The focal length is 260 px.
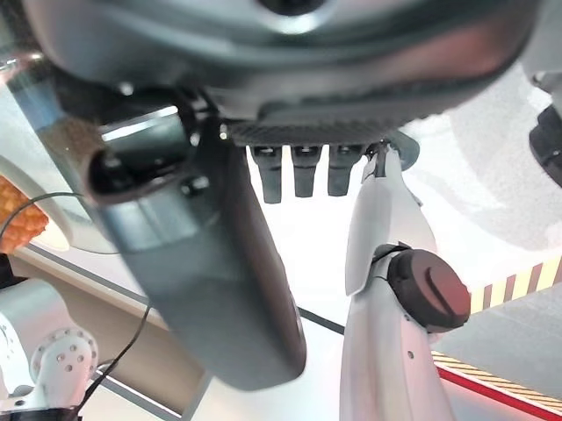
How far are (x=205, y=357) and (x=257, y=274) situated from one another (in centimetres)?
2.6

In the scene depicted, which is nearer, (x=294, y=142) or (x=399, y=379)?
(x=294, y=142)

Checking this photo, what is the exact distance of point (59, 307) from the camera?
0.295m

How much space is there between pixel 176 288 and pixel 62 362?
1.049ft

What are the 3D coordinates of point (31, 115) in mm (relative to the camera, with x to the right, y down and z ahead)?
(-202, -84, 216)

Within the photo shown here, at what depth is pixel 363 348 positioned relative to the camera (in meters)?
0.215

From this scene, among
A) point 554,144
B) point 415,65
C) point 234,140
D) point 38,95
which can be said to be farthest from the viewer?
point 38,95

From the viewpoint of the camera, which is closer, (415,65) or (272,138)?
(415,65)

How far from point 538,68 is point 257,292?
227 mm

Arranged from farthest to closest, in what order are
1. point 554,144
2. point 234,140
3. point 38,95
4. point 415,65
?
point 38,95 → point 554,144 → point 234,140 → point 415,65

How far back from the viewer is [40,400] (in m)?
0.244

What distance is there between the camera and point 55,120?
0.227 meters

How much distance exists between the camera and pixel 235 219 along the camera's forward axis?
0.188 feet

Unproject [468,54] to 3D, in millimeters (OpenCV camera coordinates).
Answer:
(31, -27, 44)

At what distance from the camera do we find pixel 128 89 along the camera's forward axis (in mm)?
49

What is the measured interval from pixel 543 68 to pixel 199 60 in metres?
0.222

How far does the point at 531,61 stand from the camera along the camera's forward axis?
167mm

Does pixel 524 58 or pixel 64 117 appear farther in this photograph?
pixel 64 117

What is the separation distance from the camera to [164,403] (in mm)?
1021

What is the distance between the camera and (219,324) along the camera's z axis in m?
0.062

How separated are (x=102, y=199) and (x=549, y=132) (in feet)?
0.680

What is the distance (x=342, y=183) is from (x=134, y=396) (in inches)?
49.57

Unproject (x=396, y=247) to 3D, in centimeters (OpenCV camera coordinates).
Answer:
(13.0, 3.3, 29.3)
